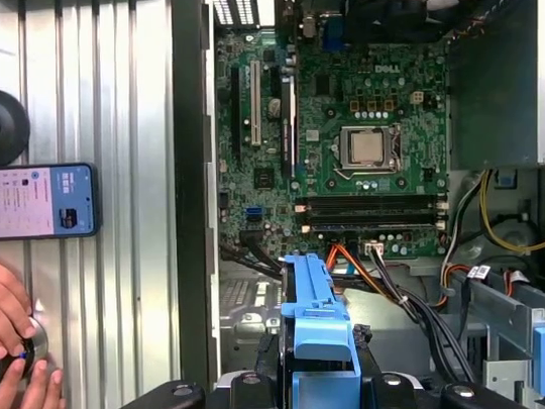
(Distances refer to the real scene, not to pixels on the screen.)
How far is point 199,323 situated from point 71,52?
340 millimetres

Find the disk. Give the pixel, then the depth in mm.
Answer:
(319,341), 121 mm

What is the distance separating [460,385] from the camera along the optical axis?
4.19 inches

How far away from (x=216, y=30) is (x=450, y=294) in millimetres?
360

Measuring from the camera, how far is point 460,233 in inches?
16.88

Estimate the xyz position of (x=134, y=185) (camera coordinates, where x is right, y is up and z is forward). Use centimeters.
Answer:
(-15.0, 2.1, 44.1)

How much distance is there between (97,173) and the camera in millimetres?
440

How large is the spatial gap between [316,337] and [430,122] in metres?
0.355

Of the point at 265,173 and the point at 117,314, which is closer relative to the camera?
the point at 265,173

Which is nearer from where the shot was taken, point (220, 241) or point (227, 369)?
point (220, 241)

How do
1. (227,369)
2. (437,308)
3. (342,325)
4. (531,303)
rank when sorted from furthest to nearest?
(227,369)
(437,308)
(531,303)
(342,325)

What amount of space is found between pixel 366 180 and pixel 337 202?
0.040 metres

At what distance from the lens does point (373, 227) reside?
413 mm

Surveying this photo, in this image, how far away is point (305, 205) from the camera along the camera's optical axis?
1.334ft

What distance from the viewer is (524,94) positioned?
0.956ft

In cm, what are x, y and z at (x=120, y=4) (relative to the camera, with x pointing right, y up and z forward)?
(-16.4, 21.6, 43.1)

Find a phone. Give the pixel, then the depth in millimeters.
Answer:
(32, 200), 432 millimeters

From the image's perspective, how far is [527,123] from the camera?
0.946 feet

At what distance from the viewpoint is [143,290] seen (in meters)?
0.446
